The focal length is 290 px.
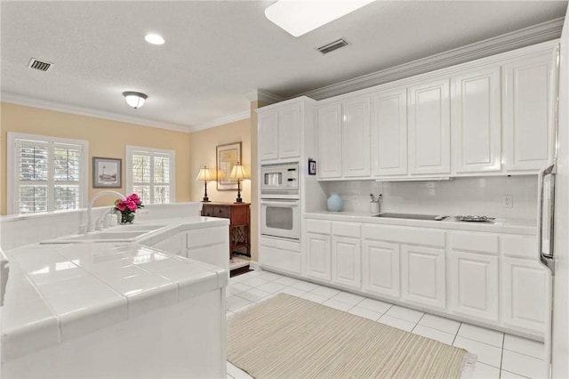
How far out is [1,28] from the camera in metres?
2.48

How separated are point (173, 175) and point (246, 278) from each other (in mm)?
3402

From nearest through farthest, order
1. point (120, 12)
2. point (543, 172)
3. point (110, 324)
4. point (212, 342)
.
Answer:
point (110, 324) → point (212, 342) → point (543, 172) → point (120, 12)

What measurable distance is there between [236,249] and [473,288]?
3.67 meters

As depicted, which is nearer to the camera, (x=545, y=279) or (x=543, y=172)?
(x=543, y=172)

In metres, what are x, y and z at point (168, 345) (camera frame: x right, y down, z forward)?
(-0.33, 0.44, 0.82)

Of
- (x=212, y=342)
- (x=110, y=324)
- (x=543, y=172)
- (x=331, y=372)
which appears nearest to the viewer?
(x=110, y=324)

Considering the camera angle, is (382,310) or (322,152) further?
(322,152)

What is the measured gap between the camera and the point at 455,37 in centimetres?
275

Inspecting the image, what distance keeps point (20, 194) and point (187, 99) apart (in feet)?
9.36

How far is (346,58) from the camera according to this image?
3.15 m

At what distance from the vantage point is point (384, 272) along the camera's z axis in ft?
9.70

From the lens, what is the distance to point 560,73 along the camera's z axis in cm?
106

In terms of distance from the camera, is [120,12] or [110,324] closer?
[110,324]

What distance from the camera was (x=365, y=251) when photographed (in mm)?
3086

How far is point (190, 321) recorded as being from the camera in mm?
878

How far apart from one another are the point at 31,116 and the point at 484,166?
19.8 ft

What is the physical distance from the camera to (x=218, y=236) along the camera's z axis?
287cm

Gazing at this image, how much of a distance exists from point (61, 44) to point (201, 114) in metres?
2.73

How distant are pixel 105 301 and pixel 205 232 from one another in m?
2.05

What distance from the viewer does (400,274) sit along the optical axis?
2852mm

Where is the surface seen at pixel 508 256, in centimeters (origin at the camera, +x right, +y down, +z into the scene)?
(178, 53, 230)

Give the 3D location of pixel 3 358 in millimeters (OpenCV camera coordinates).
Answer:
(-530, 319, 545)
